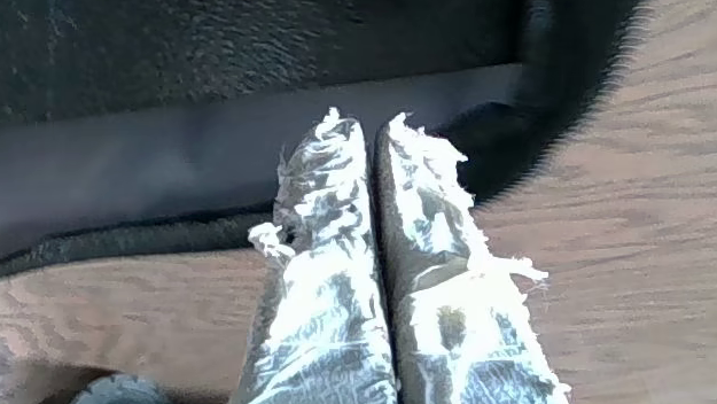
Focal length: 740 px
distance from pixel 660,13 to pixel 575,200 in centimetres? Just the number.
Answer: 11.2
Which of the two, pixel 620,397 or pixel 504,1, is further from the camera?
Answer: pixel 620,397
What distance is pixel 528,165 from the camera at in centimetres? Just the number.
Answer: 36.7
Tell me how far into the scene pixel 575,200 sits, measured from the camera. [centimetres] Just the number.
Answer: 38.5
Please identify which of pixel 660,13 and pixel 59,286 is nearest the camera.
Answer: pixel 660,13
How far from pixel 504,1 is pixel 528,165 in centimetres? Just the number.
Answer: 9.6
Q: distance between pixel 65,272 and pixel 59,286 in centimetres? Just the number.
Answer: 1.8
